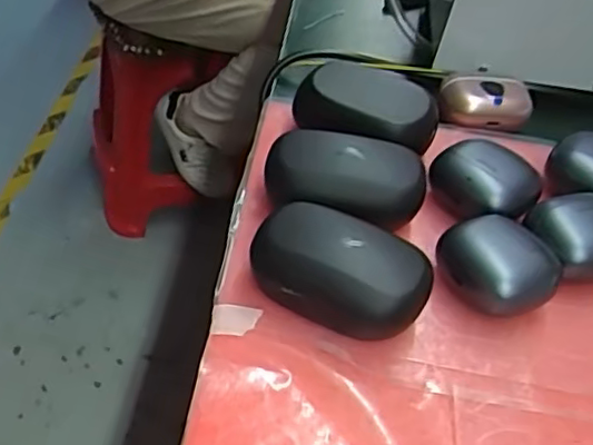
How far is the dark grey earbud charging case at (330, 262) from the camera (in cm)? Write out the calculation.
Endpoints: (255, 235), (423, 308)
Real size: about 9.1 cm
Size in the image = sqrt((423 - 255)^2 + (308 - 235)^2) = 183 px
Focal length: about 680 px
Depth = focal length * real size / size in the image = 680 * 9.1 / 183 = 33.8 cm
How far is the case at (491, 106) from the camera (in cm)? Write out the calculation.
Endpoints: (437, 98), (533, 106)
Real size: about 6.4 cm
Size in the image = sqrt((533 - 437)^2 + (106 - 98)^2) = 96 px
Depth = focal length * real size / size in the image = 680 * 6.4 / 96 = 45.3 cm
